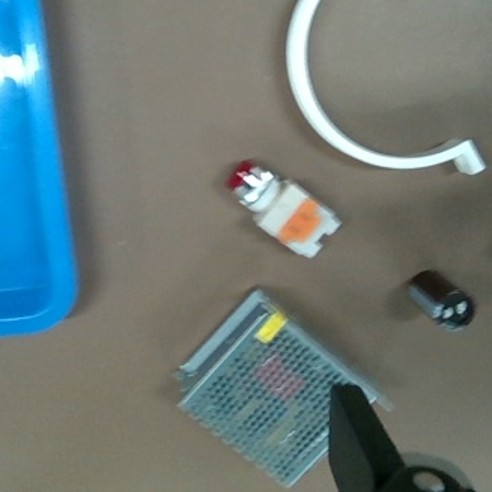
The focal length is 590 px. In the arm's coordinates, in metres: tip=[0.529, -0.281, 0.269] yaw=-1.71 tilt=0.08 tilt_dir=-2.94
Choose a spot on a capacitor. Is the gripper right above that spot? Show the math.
Capacitor: at (449, 306)
Where the gripper would land: (171, 221)
Gap right in the image ~ 0.191 m
Gap up in the image ~ -0.055 m
Image right, in the arm's axes = (cos(yaw), sin(yaw)) = (cos(-1.71), sin(-1.71)) = (-0.139, -0.990)
Image up, in the arm's axes = (-sin(yaw), cos(yaw)) = (0.990, -0.139)
Move = gap right * image right + gap up * image up = 0.191 * (-0.139, -0.990) + (-0.055) * (0.990, -0.139) = (-0.081, -0.181) m
New position = tip + move = (0.529, -0.281) + (-0.081, -0.181) = (0.448, -0.462) m
Distance to move = sqrt((-0.081)**2 + (-0.181)**2) = 0.198 m
Lined up (within 0.02 m)? 0.198 >= 0.02, so no
